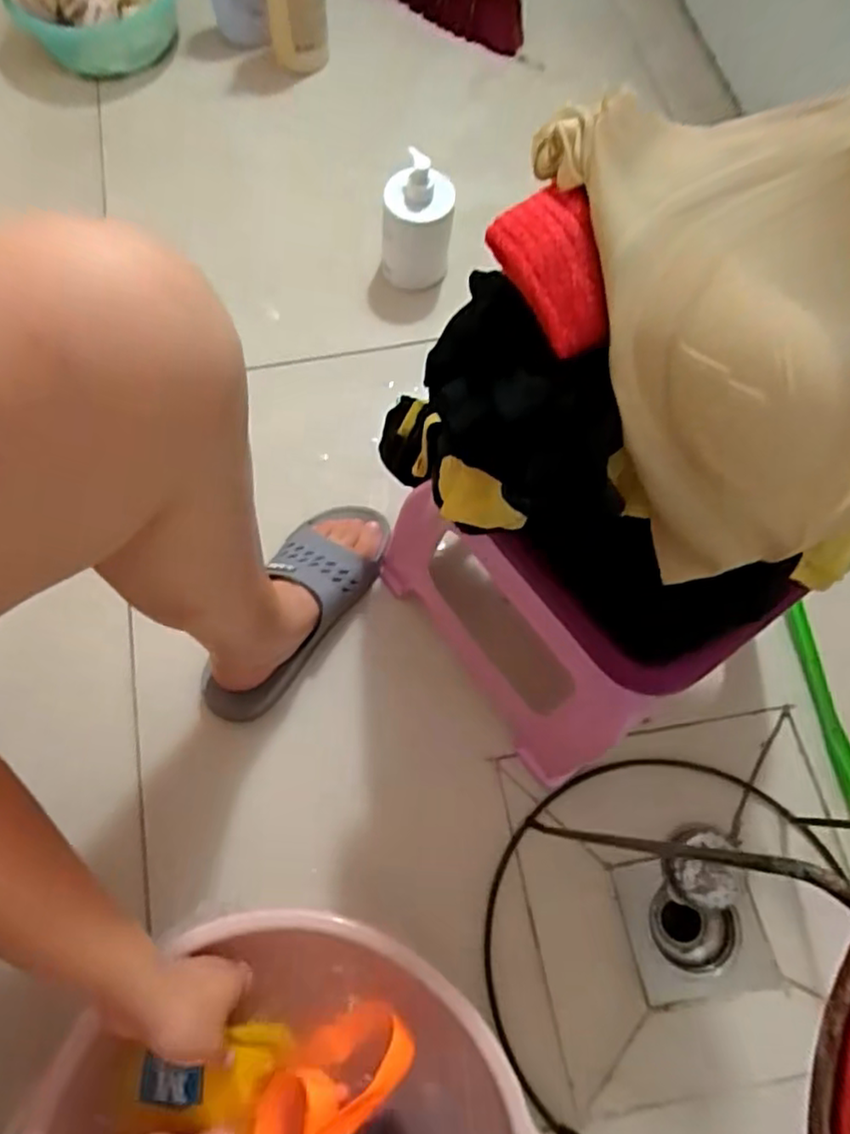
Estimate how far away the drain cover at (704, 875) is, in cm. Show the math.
Opposite edges: (703, 825), (702, 909)
True size ≈ 7.9 cm
Apparent size = sqrt((703 - 702)^2 + (909 - 825)^2) = 84 px
Focal length ≈ 670 px
Depth = focal length * true size / apparent size = 670 * 7.9 / 84 = 63.0 cm
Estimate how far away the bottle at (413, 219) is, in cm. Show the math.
Opposite edges: (422, 151), (404, 290)
True size ≈ 16.7 cm
Apparent size = sqrt((422 - 404)^2 + (290 - 151)^2) = 140 px
Depth = focal length * true size / apparent size = 670 * 16.7 / 140 = 79.9 cm
